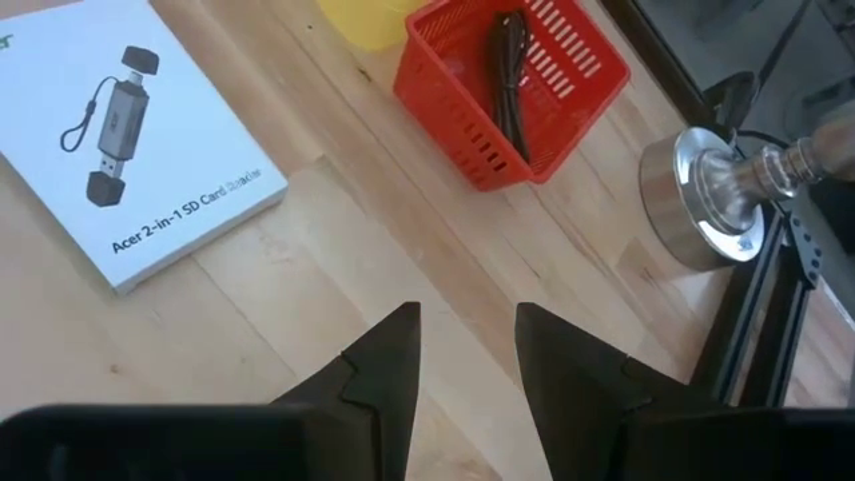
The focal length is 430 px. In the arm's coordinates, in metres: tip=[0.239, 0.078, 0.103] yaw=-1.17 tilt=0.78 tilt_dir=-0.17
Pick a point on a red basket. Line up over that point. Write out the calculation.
Red basket: at (515, 87)
Going straight down, the gripper lands at: (330, 340)
Error right in the picture ≈ 0.109 m
Error up in the picture ≈ 0.168 m
Picture right, in the arm's axes = (cos(yaw), sin(yaw)) = (cos(-1.17), sin(-1.17)) = (0.390, -0.921)
Picture up, in the arm's axes = (-sin(yaw), cos(yaw)) = (0.921, 0.390)
Move = error right × picture right + error up × picture up = 0.109 × (0.390, -0.921) + 0.168 × (0.921, 0.390) = (0.197, -0.035) m
Goal = tip + move = (0.239, 0.078) + (0.197, -0.035) = (0.436, 0.043) m
Length of the move = √(0.197² + (-0.035)²) = 0.200 m
Already lined up (within 0.02 m)? 0.200 ≥ 0.02, so no
